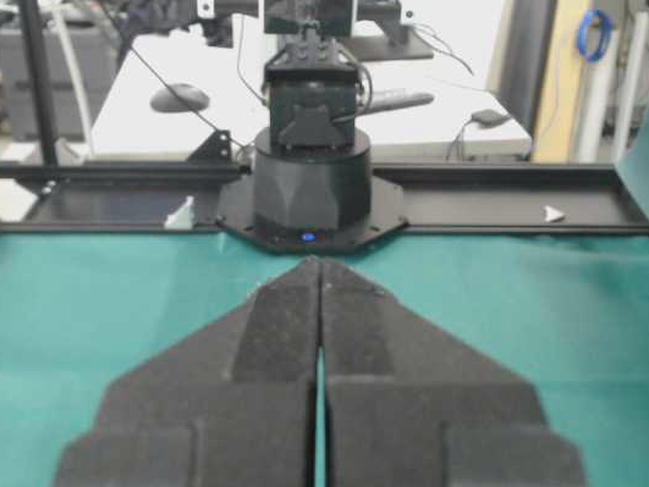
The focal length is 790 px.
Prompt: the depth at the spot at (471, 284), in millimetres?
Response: Roughly 744 mm

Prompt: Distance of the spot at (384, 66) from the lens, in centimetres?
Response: Roughly 146.4 cm

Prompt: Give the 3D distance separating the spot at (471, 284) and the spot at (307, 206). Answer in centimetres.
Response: Roughly 17.7 cm

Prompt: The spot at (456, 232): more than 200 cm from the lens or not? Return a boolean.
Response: False

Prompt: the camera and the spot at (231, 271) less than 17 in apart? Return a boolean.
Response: False

